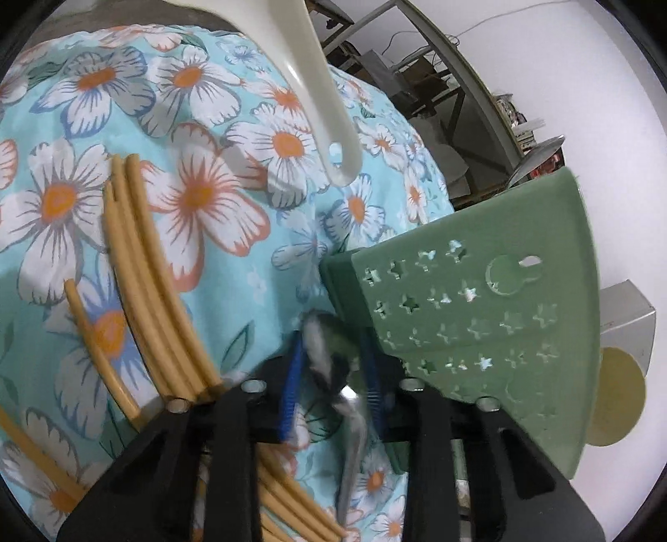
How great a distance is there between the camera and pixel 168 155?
10.5cm

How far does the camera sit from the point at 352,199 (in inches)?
7.71

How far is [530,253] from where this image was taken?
0.092m

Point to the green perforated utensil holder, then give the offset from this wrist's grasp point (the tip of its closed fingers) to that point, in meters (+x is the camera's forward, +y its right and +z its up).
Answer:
(480, 313), offset (-0.012, 0.077, 0.017)

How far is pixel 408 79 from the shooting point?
132.9 cm

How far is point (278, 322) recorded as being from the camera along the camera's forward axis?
0.128 m

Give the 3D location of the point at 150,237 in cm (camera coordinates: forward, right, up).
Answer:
(8.6, -7.4, 1.6)

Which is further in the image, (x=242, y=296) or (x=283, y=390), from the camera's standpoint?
(x=242, y=296)

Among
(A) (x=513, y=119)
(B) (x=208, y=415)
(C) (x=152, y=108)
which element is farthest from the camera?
(A) (x=513, y=119)

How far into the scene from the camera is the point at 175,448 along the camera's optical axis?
4.8 centimetres

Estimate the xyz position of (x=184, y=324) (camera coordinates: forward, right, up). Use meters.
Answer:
(0.089, -0.058, -0.020)

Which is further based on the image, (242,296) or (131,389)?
(242,296)

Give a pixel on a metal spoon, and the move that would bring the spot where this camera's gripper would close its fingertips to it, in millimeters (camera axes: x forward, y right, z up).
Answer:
[334, 359], offset (13, 1, -11)

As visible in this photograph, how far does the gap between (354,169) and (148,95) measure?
0.130 m

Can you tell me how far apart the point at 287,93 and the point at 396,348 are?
0.219 meters

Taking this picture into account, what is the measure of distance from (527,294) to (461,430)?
0.241ft

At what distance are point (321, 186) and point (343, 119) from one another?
2.60 inches

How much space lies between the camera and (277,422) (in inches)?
2.65

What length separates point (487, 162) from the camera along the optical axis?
4.607 ft
